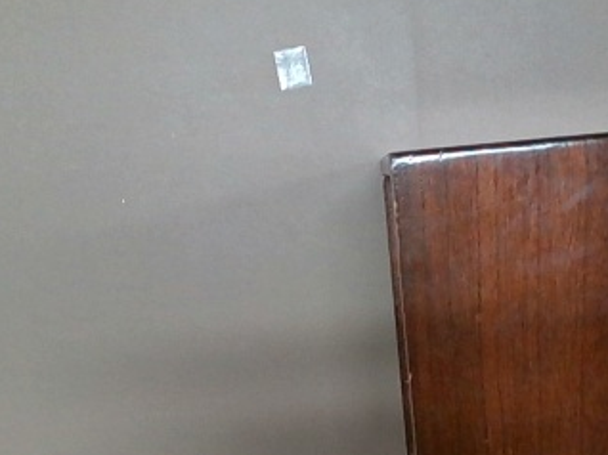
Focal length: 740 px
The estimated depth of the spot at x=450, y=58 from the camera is 56.0 cm.
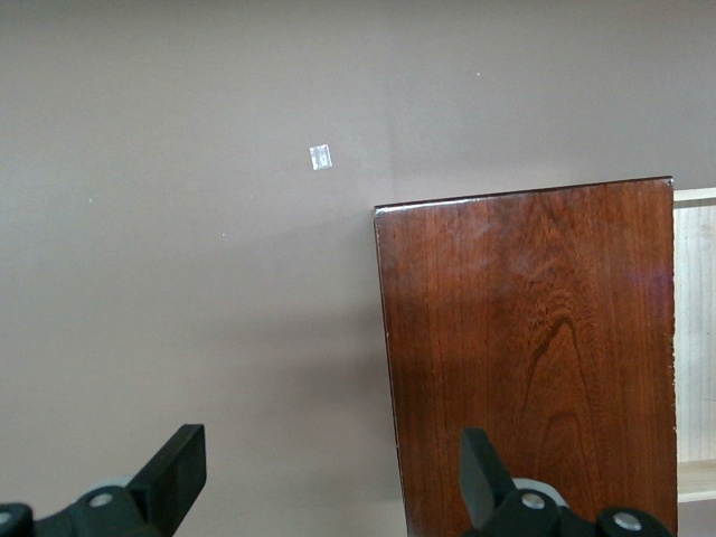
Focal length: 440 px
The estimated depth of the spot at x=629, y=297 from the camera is 37.8 cm.
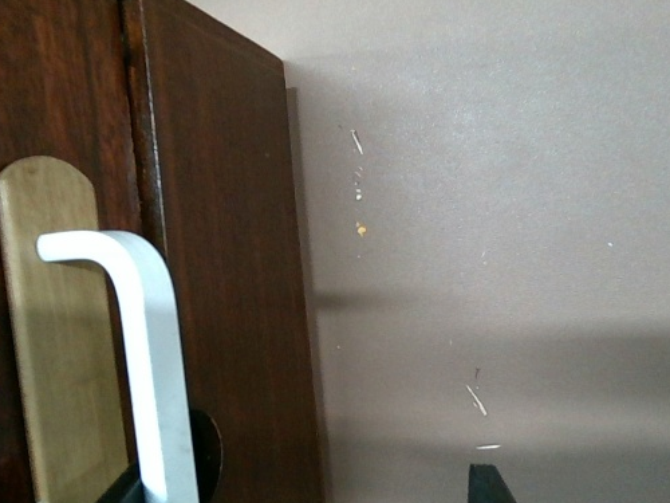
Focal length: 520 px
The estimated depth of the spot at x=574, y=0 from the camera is 22.5 cm.
